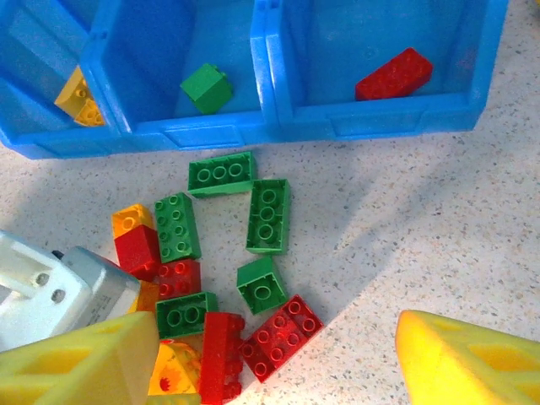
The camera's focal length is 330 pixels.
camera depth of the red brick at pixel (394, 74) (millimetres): 297
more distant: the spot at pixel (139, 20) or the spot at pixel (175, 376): spot at pixel (139, 20)
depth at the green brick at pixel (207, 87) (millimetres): 336
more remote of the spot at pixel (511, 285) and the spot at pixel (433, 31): spot at pixel (433, 31)
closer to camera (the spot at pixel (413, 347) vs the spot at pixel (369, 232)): spot at pixel (413, 347)
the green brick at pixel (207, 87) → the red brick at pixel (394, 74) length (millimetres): 181
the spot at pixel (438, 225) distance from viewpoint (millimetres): 266
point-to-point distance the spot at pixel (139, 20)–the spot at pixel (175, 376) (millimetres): 324
